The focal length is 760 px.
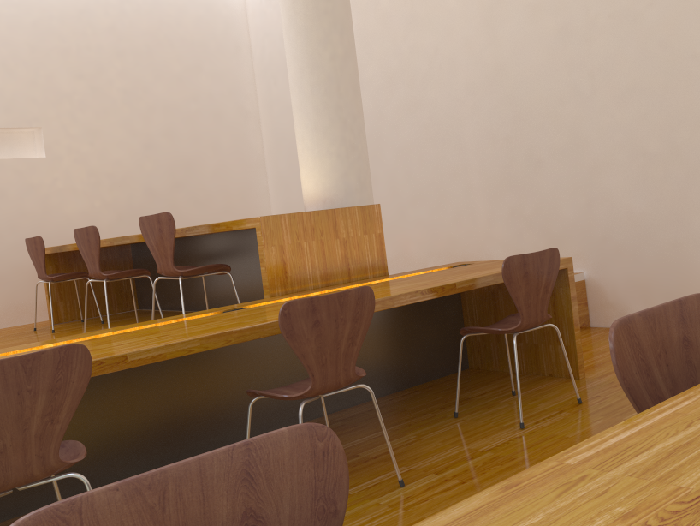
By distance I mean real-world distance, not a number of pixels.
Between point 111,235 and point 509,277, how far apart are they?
4.70 metres

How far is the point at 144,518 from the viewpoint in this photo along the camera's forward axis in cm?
75

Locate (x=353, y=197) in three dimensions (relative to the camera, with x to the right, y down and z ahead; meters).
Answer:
(0.02, -0.39, 4.45)

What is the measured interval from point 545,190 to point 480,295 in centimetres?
147

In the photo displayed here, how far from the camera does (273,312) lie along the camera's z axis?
290 cm

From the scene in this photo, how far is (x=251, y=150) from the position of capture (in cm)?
780

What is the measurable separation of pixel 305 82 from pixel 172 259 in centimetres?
135

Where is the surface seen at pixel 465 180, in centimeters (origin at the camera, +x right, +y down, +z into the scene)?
(90, -64, 585)

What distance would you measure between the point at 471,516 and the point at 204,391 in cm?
260

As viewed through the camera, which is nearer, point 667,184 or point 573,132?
point 667,184

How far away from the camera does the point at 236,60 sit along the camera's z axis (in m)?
7.72

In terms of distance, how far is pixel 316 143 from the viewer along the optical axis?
14.5ft

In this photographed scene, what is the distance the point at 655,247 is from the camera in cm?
474

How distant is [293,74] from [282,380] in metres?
1.93

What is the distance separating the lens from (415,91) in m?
6.13

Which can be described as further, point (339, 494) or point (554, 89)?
point (554, 89)

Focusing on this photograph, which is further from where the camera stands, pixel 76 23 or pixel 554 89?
pixel 76 23

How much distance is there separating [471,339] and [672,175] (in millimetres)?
1628

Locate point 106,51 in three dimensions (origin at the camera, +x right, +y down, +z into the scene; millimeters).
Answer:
(-2210, -1916, 6855)

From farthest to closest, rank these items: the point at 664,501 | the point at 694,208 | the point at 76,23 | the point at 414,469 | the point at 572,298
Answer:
the point at 76,23
the point at 694,208
the point at 572,298
the point at 414,469
the point at 664,501

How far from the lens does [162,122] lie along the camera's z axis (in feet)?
23.6

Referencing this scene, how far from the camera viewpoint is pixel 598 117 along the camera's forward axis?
492 cm

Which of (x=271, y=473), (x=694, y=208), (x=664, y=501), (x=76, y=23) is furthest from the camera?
(x=76, y=23)
